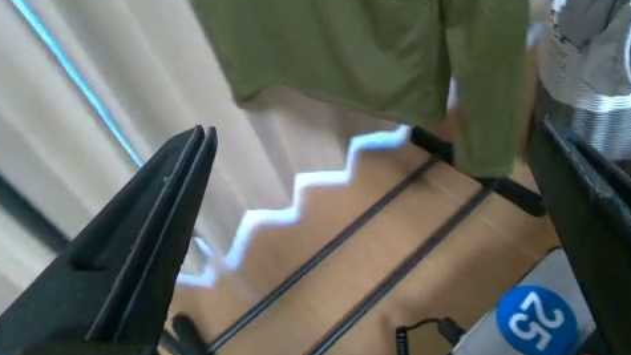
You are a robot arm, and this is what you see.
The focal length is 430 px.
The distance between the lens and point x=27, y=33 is 54.6 centimeters.
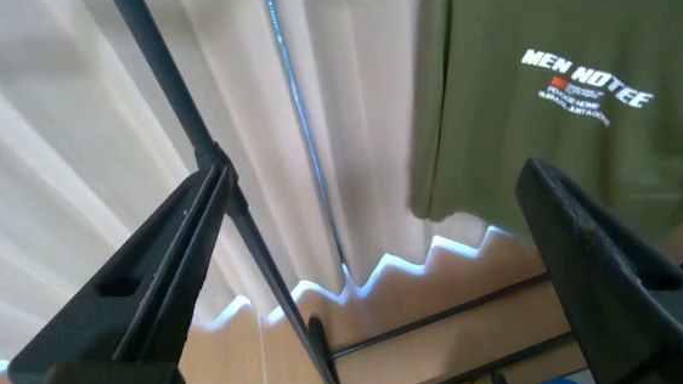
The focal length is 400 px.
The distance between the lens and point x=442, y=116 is 50.5 centimeters.
